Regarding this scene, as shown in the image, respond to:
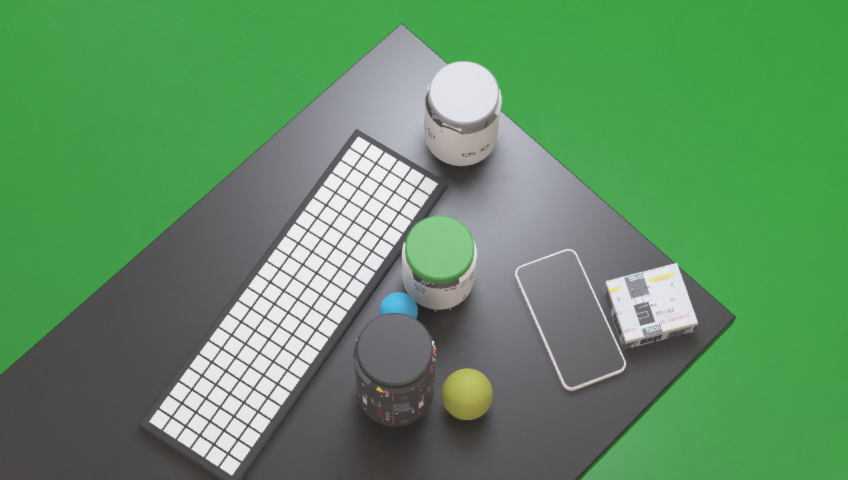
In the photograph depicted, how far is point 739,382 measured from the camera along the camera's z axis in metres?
2.74

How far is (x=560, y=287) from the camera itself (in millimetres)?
1957

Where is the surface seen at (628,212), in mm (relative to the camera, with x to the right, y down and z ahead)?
(341, -46, 2849)

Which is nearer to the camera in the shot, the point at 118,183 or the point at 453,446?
the point at 453,446

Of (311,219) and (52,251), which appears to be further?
(52,251)

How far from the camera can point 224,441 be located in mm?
1875

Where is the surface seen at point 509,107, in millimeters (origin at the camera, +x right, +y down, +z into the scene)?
(146, -226, 2920)

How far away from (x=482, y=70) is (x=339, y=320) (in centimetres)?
32.7

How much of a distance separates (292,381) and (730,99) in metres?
1.29

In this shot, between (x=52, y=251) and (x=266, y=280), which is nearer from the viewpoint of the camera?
(x=266, y=280)

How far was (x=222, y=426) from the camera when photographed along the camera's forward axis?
1881 mm

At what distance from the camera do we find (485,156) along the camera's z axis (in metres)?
2.02

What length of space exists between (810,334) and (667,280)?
0.91 metres

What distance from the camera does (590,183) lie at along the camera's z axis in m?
2.87

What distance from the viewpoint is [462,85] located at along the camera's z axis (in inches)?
76.28

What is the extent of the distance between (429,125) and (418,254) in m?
0.18

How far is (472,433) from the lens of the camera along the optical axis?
74.77 inches

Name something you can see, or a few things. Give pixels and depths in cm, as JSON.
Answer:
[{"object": "keyboard", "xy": [293, 309], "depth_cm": 193.4}]
